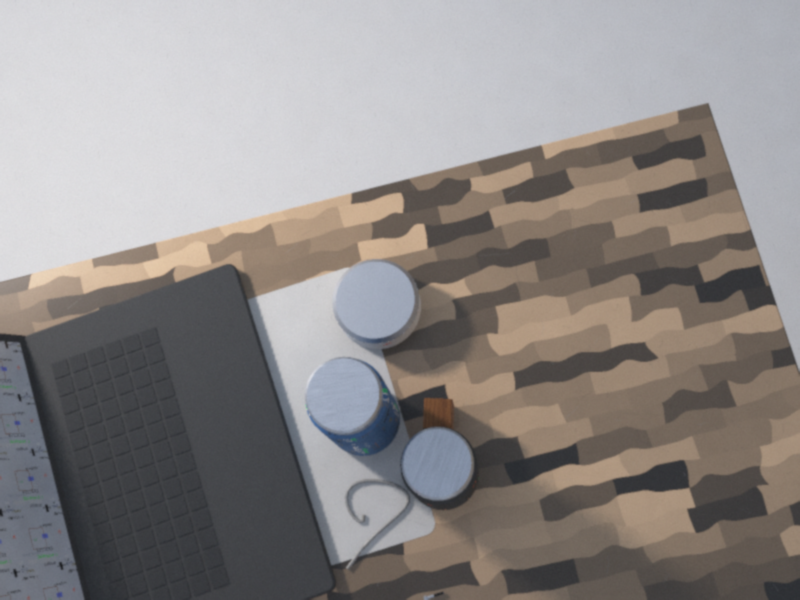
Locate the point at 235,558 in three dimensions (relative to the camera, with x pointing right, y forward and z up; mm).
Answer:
(-155, 1036, -244)

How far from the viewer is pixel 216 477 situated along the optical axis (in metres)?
1.057

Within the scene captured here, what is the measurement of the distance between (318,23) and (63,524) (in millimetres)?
1342

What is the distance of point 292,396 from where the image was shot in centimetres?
108.2

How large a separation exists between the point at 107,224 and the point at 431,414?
123.2cm

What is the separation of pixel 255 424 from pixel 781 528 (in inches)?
19.79

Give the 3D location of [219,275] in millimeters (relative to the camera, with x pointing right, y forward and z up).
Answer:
(-182, 1109, 25)

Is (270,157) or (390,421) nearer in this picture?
(390,421)

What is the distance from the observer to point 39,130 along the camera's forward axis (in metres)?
2.142

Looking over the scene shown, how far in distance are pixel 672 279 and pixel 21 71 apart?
1562mm

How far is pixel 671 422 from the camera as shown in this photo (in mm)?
1042

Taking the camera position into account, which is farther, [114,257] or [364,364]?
[114,257]

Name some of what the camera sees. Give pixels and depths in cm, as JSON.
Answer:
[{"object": "can", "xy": [376, 303], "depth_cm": 106.2}, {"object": "block", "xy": [438, 413], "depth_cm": 102.2}]

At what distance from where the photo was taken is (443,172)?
1.127m

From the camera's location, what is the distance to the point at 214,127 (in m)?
2.109

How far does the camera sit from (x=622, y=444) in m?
1.041

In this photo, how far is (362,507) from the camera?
1.048 m

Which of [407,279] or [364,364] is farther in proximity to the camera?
[407,279]
